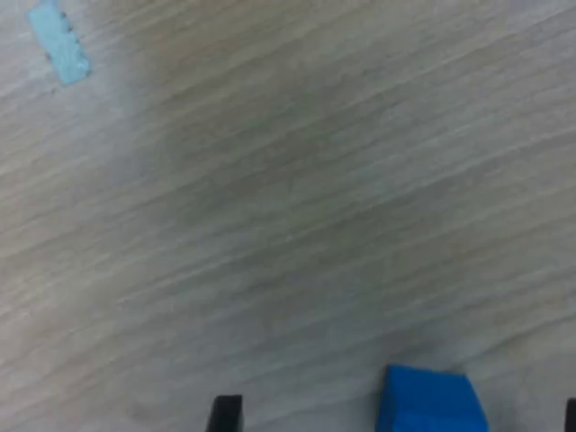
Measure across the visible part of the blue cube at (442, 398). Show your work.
Real size ~ 2.8 cm
Edge pixels: (382, 398), (477, 398)
Size in the image = 477 - 382 = 95 px
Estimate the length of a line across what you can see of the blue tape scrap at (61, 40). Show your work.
Real size ~ 1.0 cm
Edge pixels: (45, 49), (75, 34)
Size in the image = sqrt((75 - 45)**2 + (49 - 34)**2) = 34 px
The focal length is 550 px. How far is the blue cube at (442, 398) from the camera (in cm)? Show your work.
Depth = focal length * real size / size in the image = 550 * 2.8 / 95 = 16.2 cm
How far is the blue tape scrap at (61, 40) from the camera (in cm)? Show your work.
Depth = focal length * real size / size in the image = 550 * 1.0 / 34 = 16.2 cm
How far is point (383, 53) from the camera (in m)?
0.155
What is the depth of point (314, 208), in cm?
16.7
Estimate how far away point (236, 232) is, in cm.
17.1
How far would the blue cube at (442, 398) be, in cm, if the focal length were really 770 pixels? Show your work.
Depth = focal length * real size / size in the image = 770 * 2.8 / 95 = 22.7 cm
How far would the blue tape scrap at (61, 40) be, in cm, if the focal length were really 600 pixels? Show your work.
Depth = focal length * real size / size in the image = 600 * 1.0 / 34 = 17.6 cm
